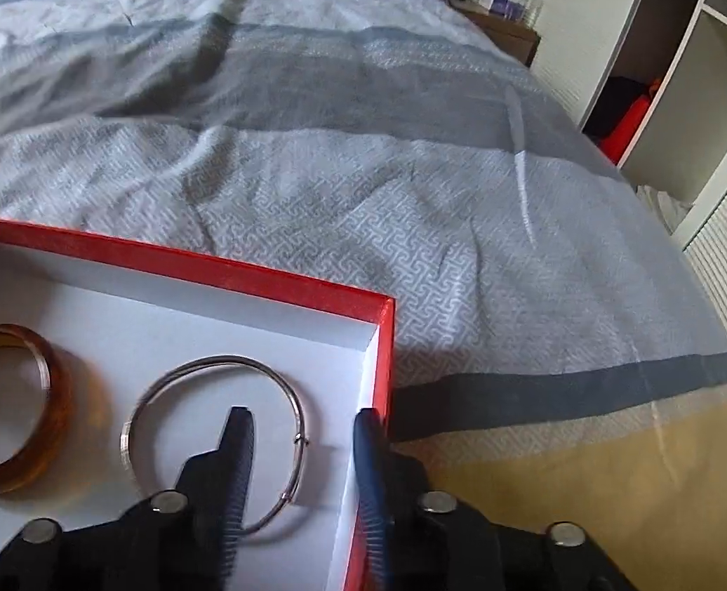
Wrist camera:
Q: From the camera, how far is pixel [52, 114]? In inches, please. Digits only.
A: 9.5
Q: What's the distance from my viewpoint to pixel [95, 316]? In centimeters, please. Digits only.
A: 16.2
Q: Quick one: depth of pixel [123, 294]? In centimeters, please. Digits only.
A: 16.7
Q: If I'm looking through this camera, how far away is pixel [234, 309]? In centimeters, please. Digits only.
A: 16.7
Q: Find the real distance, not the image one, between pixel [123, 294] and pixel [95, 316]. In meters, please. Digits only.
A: 0.016
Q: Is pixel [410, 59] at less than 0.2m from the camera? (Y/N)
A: N.
